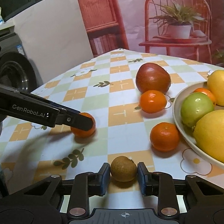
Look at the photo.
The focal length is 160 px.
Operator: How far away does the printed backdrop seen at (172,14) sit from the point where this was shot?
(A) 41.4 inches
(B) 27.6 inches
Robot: B
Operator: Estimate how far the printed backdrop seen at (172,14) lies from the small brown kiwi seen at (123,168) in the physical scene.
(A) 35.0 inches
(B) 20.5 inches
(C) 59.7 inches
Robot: A
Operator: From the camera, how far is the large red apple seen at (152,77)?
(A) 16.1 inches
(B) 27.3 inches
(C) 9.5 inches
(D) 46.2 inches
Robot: C
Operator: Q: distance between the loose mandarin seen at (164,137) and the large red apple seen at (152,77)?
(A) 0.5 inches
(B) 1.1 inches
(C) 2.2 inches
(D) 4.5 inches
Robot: D
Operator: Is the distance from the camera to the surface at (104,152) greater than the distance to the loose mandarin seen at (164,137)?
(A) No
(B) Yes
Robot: B
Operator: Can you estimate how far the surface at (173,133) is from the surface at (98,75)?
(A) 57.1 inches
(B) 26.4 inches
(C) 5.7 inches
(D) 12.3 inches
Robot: D
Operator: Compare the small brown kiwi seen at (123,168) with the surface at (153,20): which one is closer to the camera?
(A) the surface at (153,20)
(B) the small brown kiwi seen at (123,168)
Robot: B
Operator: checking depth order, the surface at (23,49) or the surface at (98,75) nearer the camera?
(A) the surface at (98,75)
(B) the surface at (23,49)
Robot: A
